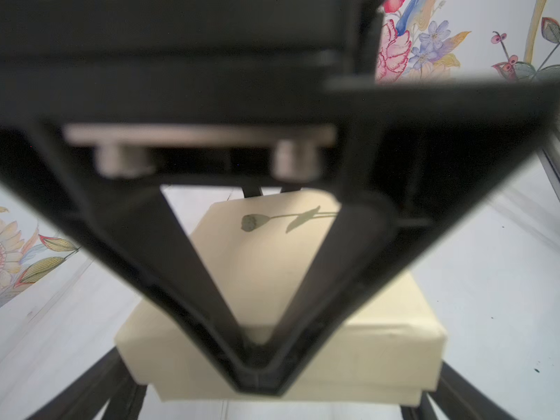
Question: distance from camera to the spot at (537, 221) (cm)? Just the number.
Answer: 30

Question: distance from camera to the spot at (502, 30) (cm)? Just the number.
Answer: 42

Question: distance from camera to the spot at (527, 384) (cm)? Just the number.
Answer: 19

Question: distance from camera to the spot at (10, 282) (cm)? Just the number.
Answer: 39

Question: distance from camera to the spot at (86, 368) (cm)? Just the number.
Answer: 26

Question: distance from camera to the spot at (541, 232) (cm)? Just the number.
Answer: 28

